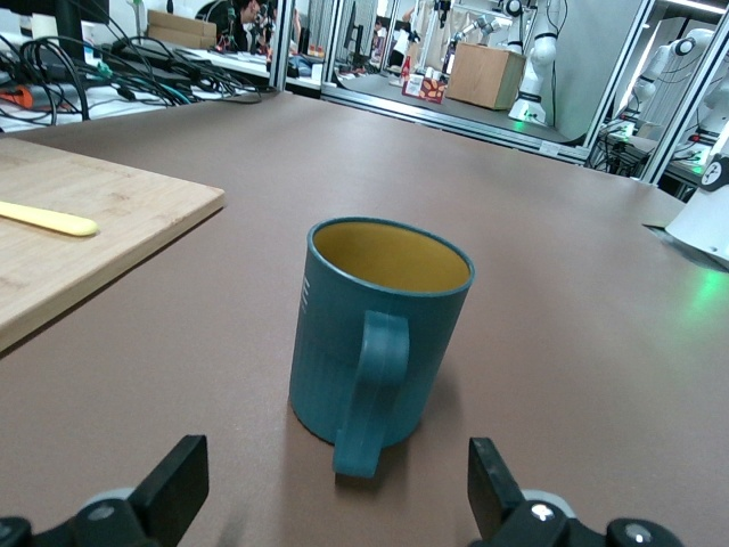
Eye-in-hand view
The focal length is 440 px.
offset from gripper axis to the handle located at (x=385, y=335) ... 1.7 cm right / 4.0 cm up.
wrist-cam gripper alignment to the cutting board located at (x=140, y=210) ... 18.5 cm left / 10.2 cm up.
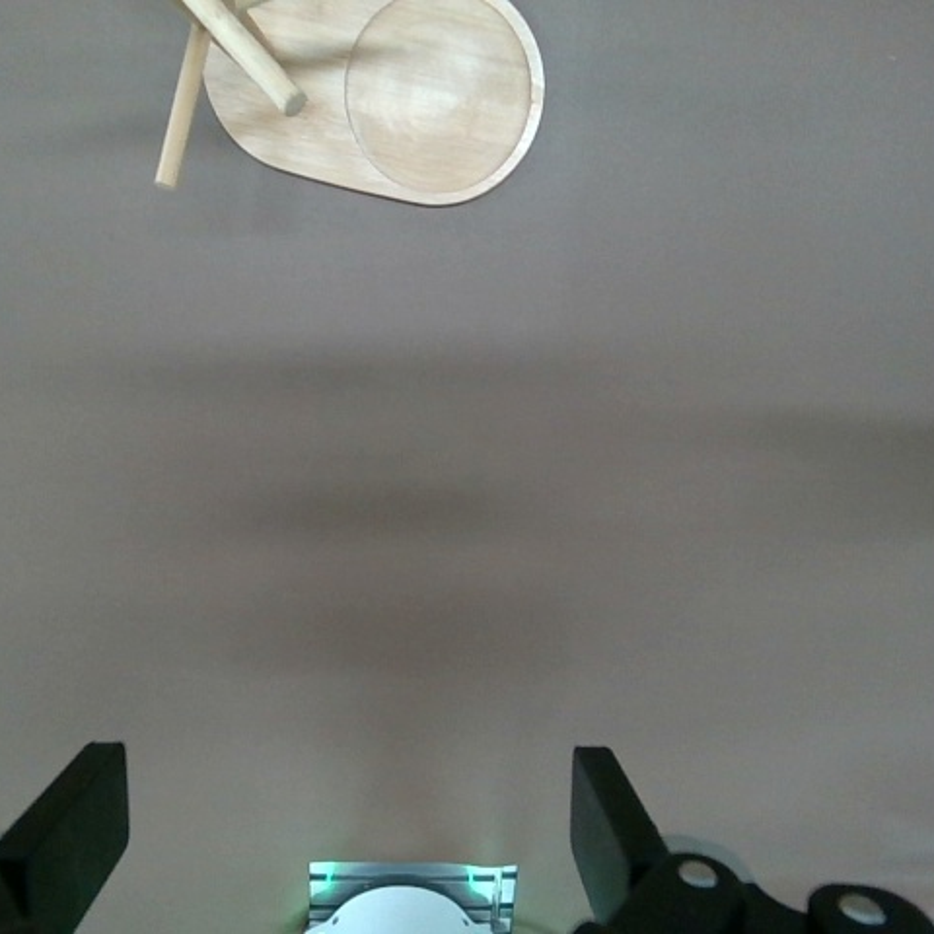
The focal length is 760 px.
offset from gripper axis to the cutting board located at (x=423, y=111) ... 2.4 cm right / 26.7 cm up.
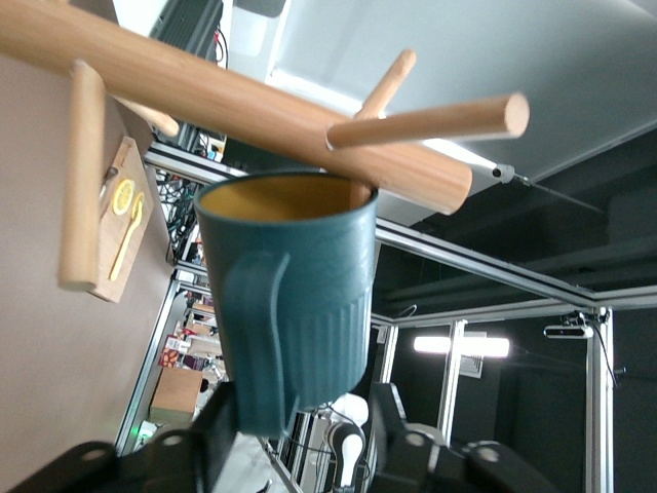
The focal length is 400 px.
offset from gripper axis to the handle located at (x=249, y=300) ... 1.3 cm left / 5.2 cm up.
